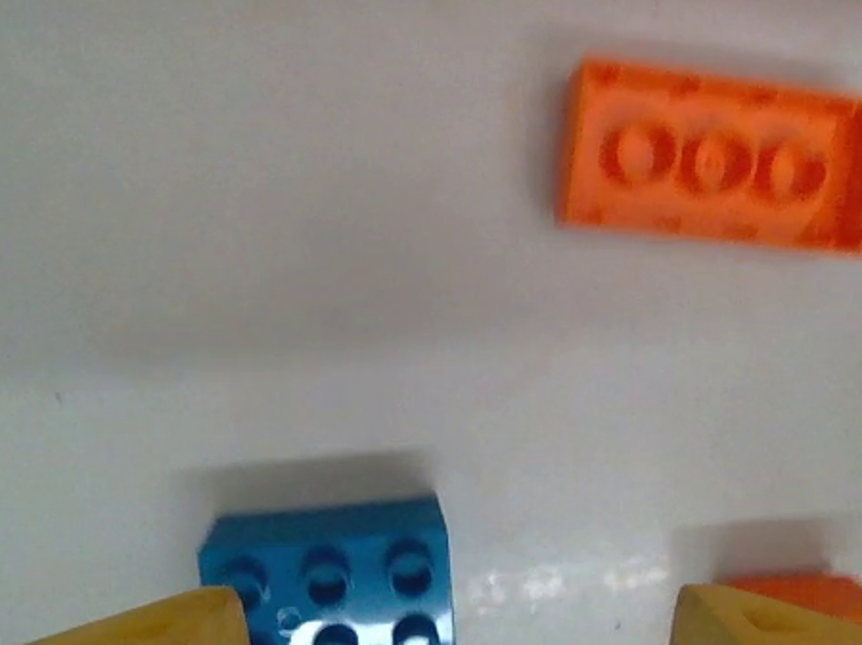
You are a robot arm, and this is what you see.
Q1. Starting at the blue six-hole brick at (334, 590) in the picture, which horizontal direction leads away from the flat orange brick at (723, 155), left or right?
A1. left

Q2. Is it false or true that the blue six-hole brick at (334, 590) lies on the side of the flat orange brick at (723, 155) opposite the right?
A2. true

